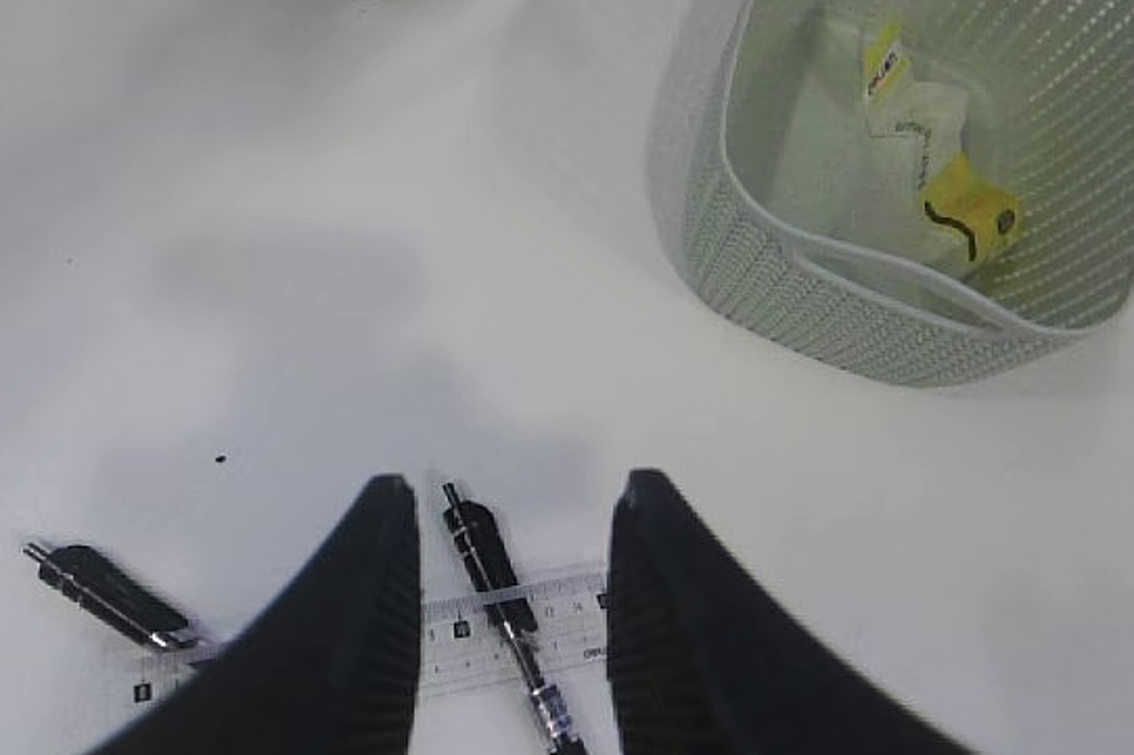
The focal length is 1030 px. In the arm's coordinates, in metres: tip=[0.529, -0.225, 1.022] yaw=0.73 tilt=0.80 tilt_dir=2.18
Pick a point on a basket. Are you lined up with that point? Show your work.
Basket: pixel (1034, 15)
Going straight down, the gripper lands at: (408, 620)
Gap right in the picture ≈ 0.272 m
Gap up in the picture ≈ 0.257 m
Picture right, in the arm's axes = (cos(yaw), sin(yaw)) = (cos(0.73), sin(0.73)) = (0.745, 0.667)
Picture up, in the arm's axes = (-sin(yaw), cos(yaw)) = (-0.667, 0.745)
Move = gap right * picture right + gap up * picture up = 0.272 * (0.745, 0.667) + 0.257 * (-0.667, 0.745) = (0.031, 0.373) m
Goal = tip + move = (0.529, -0.225) + (0.031, 0.373) = (0.560, 0.148) m
Distance to move = sqrt(0.031^2 + 0.373^2) = 0.374 m
Lined up (within 0.02 m)? 0.374 >= 0.02, so no
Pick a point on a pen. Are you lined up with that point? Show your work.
Pen: pixel (471, 525)
Going straight down, the gripper lands at: (408, 620)
Gap right in the picture ≈ 0.021 m
Gap up in the picture ≈ 0.031 m
Picture right, in the arm's axes = (cos(yaw), sin(yaw)) = (cos(0.73), sin(0.73)) = (0.745, 0.667)
Picture up, in the arm's axes = (-sin(yaw), cos(yaw)) = (-0.667, 0.745)
Move = gap right * picture right + gap up * picture up = 0.021 * (0.745, 0.667) + 0.031 * (-0.667, 0.745) = (-0.005, 0.037) m
Goal = tip + move = (0.529, -0.225) + (-0.005, 0.037) = (0.524, -0.188) m
Distance to move = sqrt((-0.005)^2 + 0.037^2) = 0.037 m
Lined up (within 0.02 m)? 0.037 >= 0.02, so no
